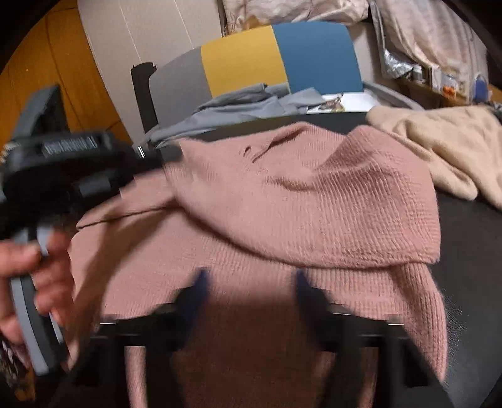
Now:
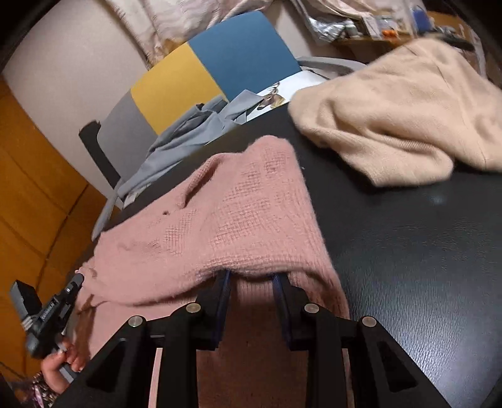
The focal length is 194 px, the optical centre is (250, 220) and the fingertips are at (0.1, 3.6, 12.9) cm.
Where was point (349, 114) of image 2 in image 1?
[421, 135]
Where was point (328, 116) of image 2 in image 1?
[402, 130]
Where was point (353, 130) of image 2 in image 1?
[421, 146]
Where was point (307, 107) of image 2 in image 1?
[387, 119]
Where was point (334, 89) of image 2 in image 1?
[410, 116]
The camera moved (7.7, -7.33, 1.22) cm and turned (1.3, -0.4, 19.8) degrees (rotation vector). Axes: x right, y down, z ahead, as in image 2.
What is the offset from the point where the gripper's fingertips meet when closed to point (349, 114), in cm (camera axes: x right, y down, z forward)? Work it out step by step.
In image 1: (421, 135)
Lens distortion: too large to triangulate
Depth ≈ 14.1 cm
Right of the camera ≈ 9.1 cm
Down from the camera ≈ -9.7 cm
From the fingertips = (right, down, depth) - fingertips = (9.1, -9.7, 14.1) - (0.1, 3.6, 12.9) = (9.0, -13.3, 1.2) cm
Would closing now pinch that exact spot? no
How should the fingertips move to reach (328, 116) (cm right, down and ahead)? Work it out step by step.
In image 1: (402, 130)
Lens distortion: too large to triangulate
Depth ≈ 17.2 cm
Right of the camera ≈ 8.2 cm
Down from the camera ≈ -11.0 cm
From the fingertips = (right, down, depth) - fingertips = (8.2, -11.0, 17.2) - (0.1, 3.6, 12.9) = (8.1, -14.6, 4.3) cm
Would closing now pinch that exact spot? no
